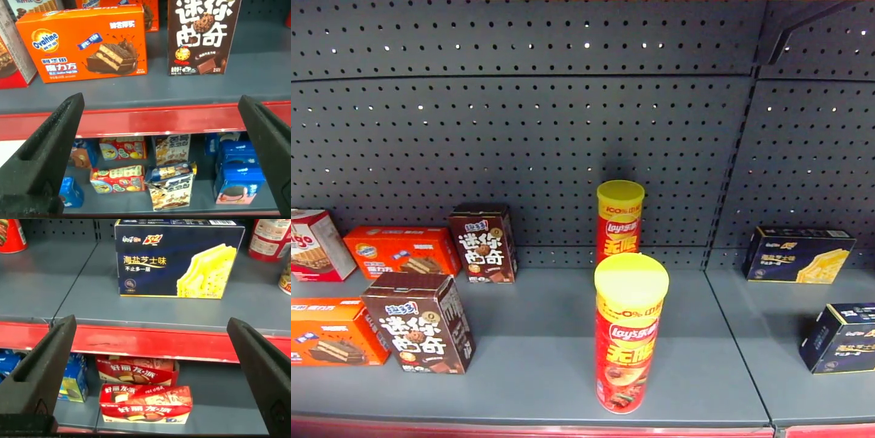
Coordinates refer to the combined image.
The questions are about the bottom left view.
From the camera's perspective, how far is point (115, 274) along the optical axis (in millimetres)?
369

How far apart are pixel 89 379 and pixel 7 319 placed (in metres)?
0.424

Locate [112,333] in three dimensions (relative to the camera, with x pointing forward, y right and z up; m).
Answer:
(0.274, -0.047, -0.007)

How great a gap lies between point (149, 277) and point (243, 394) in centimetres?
54.2

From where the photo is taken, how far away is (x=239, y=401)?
62.5 centimetres

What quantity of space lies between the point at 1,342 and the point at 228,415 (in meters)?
0.603

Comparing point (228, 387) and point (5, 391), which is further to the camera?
point (228, 387)

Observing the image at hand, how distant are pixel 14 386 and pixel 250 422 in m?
0.672

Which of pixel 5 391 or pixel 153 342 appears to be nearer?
pixel 5 391

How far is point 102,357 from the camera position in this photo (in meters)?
0.596

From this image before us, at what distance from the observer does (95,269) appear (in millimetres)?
380

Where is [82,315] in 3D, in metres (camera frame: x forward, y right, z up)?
(0.283, -0.091, 0.019)

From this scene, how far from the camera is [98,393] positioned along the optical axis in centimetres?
63.1

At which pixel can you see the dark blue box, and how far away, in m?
[179,258], 0.283 m

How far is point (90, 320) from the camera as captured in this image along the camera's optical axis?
0.277 meters

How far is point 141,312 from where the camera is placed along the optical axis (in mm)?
293

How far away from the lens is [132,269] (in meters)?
0.291

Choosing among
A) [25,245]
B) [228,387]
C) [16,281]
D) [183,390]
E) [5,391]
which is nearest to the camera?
[5,391]
